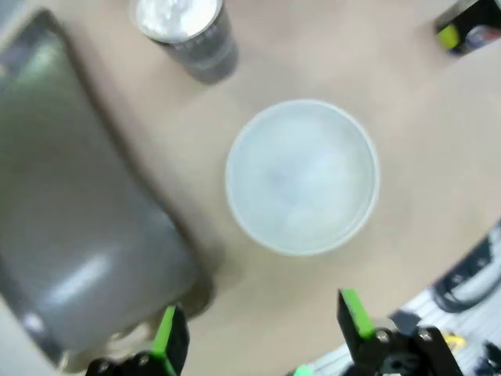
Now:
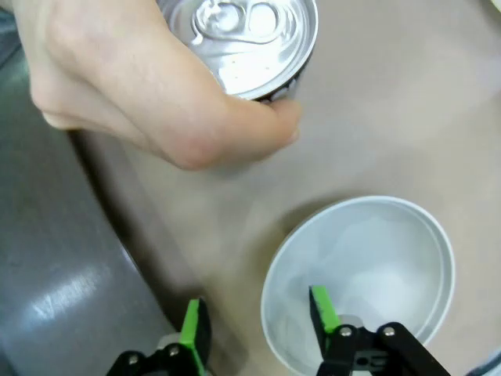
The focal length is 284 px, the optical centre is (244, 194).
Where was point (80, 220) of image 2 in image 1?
[83, 147]
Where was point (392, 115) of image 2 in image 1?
[308, 46]
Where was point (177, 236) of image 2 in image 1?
[153, 149]
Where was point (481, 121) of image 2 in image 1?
[401, 46]
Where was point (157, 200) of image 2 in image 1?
[138, 125]
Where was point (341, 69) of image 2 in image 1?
[263, 19]
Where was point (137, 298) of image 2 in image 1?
[126, 200]
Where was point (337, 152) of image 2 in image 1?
[264, 76]
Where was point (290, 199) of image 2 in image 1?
[231, 113]
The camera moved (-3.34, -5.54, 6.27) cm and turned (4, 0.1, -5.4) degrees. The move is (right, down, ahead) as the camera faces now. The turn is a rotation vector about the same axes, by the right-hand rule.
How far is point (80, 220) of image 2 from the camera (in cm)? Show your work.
Match in image 1: (83, 147)
Lens distortion: too large to triangulate
Depth by eye ≈ 16.0 cm
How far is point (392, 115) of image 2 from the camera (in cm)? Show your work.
Match in image 1: (308, 46)
Lens distortion: too large to triangulate
Depth by eye ≈ 17.2 cm
